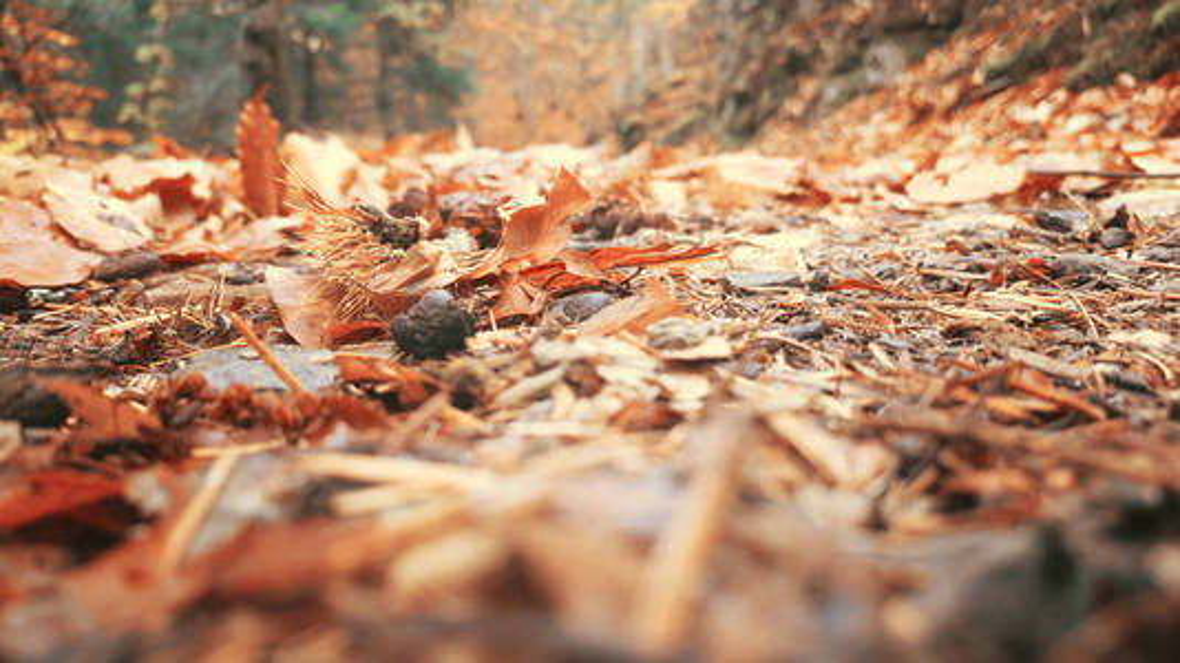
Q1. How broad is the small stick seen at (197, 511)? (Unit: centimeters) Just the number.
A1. 0.4

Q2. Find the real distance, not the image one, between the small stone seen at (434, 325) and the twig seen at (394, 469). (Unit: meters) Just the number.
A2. 0.098

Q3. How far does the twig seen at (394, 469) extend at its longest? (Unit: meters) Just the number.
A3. 0.036

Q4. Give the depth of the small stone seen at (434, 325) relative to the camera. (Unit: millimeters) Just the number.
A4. 232

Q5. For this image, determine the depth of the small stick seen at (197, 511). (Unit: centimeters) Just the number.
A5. 13.8

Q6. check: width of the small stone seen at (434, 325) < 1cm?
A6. No.

